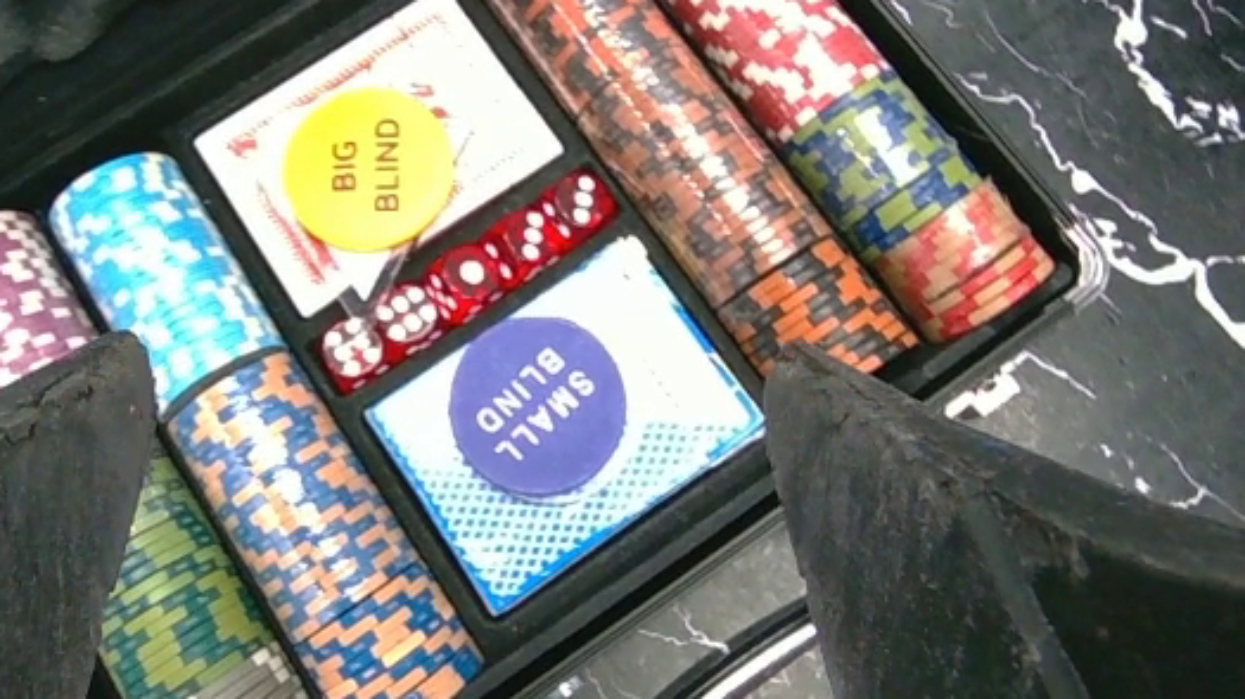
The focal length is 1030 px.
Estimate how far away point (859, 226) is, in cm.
28.2
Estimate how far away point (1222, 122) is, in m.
0.323
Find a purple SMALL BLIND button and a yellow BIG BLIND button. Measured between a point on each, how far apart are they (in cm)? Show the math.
Purple SMALL BLIND button: at (541, 408), depth ≈ 27.0 cm
Yellow BIG BLIND button: at (371, 164), depth ≈ 29.1 cm
Offset across the image ≈ 8.1 cm
Depth offset = 29.1 - 27.0 = 2.1 cm
Straight-line distance = sqrt(offset across the image^2 + depth offset^2) = sqrt(8.1^2 + 2.1^2) = 8.4 cm
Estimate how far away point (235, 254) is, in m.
0.299
